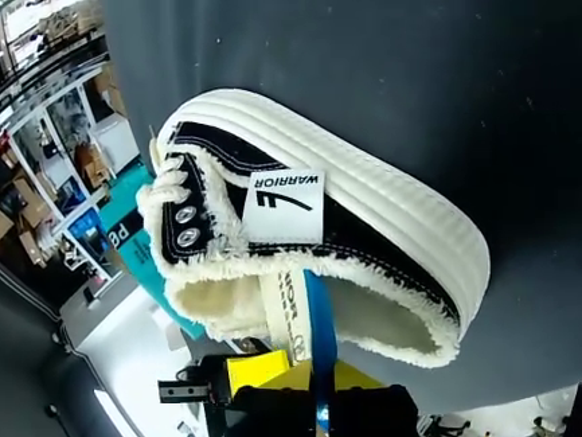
Question: I'm trying to tell which is farther from the camera, pixel (311, 194) or pixel (268, 66).
Answer: Pixel (268, 66) is further away.

Question: Need depth of the insole seen at (321, 313) from the camera.
Answer: Roughly 9.9cm.

Question: Report the depth value at pixel (159, 143).
Answer: Somewhere near 20.0cm.

Question: Judging from the image, how far is pixel (524, 386) from the insole seen at (321, 313)?
Answer: Just about 16.9cm.

Question: Report the point-to-point distance between pixel (98, 374) and pixel (105, 347).
Answer: My estimate is 36.4cm.

Question: What's the depth of pixel (98, 374) in this frame?
Answer: 242.2cm, roughly.

Question: Say which is more distant from the camera: pixel (127, 218) or pixel (524, 386).
Answer: The more distant is pixel (127, 218).

